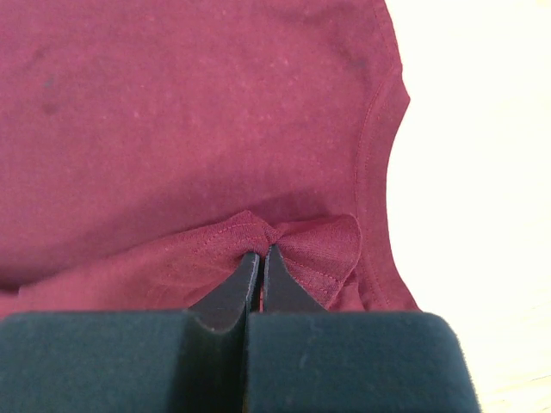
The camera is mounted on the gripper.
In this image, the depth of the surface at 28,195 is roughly 0.238 m.
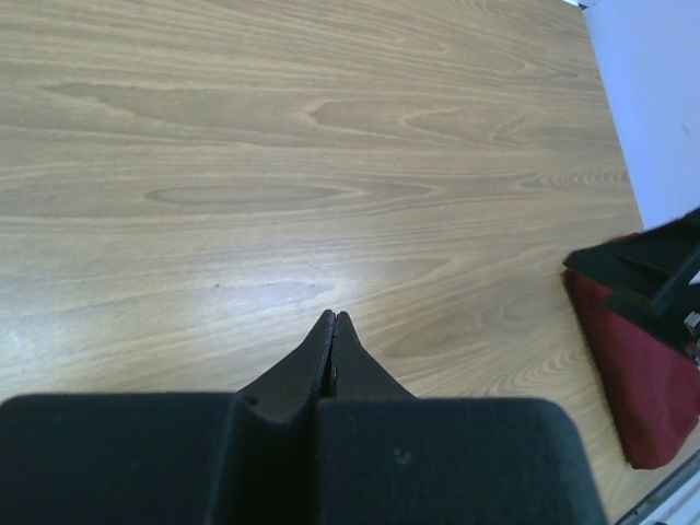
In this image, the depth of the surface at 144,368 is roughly 0.267 m.
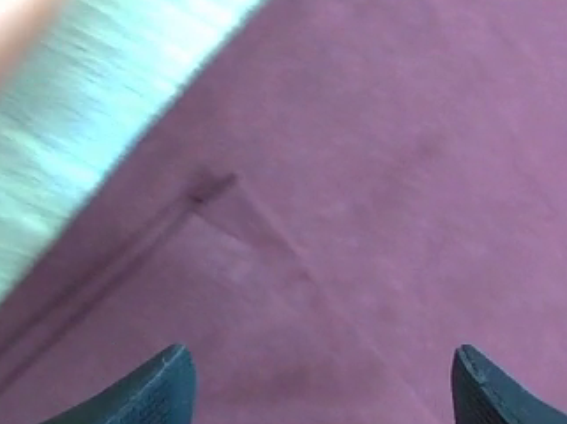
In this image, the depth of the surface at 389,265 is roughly 0.237 m.
